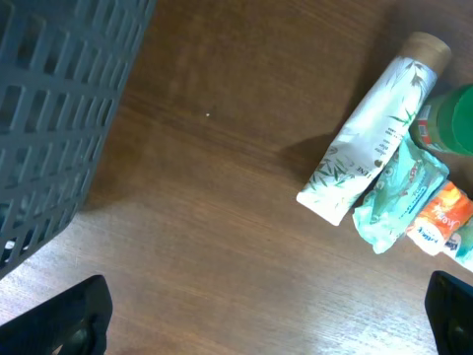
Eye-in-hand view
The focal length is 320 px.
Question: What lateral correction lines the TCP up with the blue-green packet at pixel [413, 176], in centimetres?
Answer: right by 14.7

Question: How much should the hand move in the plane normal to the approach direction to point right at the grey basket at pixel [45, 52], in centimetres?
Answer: left by 12.1, up by 5.8

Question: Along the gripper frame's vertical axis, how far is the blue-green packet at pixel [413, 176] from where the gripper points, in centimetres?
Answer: down by 7.0

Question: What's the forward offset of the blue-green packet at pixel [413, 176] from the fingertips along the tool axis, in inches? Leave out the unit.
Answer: 8.9

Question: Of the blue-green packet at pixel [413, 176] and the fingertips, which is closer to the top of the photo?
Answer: the blue-green packet at pixel [413, 176]

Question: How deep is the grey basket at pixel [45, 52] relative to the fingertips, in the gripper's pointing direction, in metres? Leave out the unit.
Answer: 0.113

